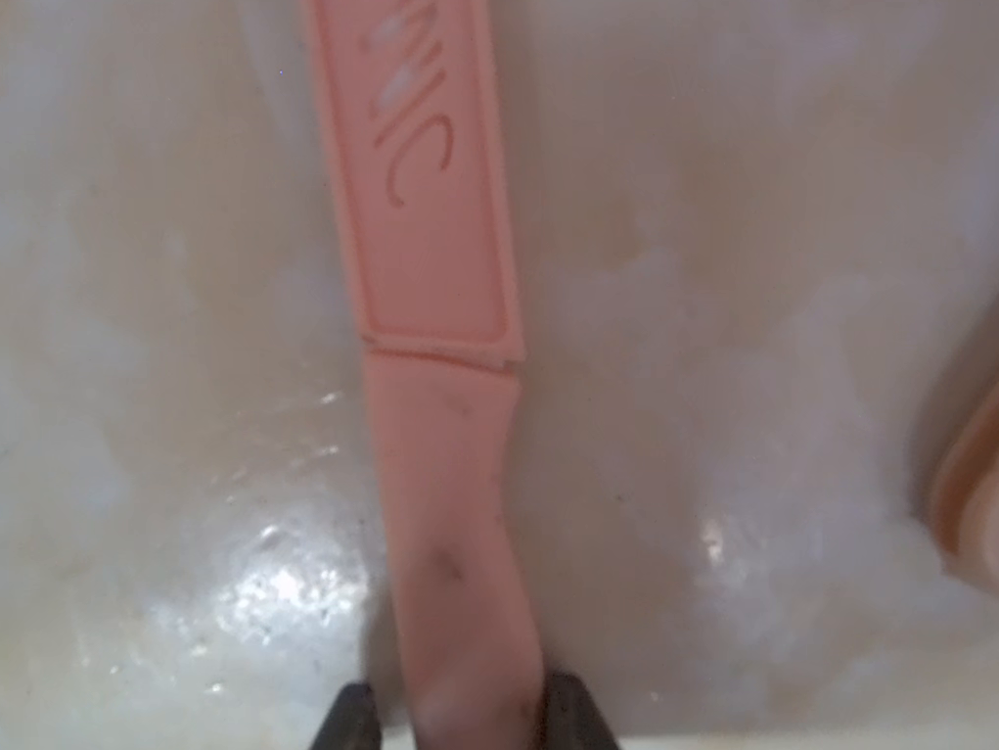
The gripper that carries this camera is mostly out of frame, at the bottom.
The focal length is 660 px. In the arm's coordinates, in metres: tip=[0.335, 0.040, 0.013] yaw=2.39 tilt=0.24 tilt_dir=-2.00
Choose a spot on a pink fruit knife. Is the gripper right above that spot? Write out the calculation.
Pink fruit knife: pixel (415, 191)
Going straight down, the gripper lands at: (453, 737)
Error right in the picture ≈ -0.005 m
Error up in the picture ≈ 0.072 m
Picture right, in the arm's axes = (cos(yaw), sin(yaw)) = (cos(2.39), sin(2.39)) = (-0.731, 0.683)
Picture up, in the arm's axes = (-sin(yaw), cos(yaw)) = (-0.683, -0.731)
Move = error right × picture right + error up × picture up = -0.005 × (-0.731, 0.683) + 0.072 × (-0.683, -0.731) = (-0.046, -0.056) m
New position = tip + move = (0.335, 0.040) + (-0.046, -0.056) = (0.289, -0.016) m
Distance to move = √((-0.046)² + (-0.056)²) = 0.072 m
Lined up (within 0.02 m)? 0.072 ≥ 0.02, so no
